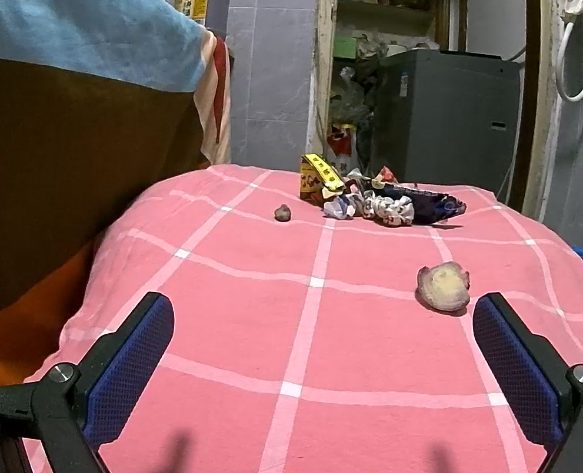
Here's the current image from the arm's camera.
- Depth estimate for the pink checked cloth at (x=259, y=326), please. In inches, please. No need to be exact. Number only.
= 8
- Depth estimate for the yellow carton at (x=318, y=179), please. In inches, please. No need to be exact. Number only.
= 17
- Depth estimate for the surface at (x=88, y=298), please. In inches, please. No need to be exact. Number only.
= 9
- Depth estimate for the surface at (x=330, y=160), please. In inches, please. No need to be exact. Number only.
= 72
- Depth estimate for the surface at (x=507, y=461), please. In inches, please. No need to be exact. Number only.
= 5
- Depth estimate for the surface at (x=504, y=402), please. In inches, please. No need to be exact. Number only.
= 6
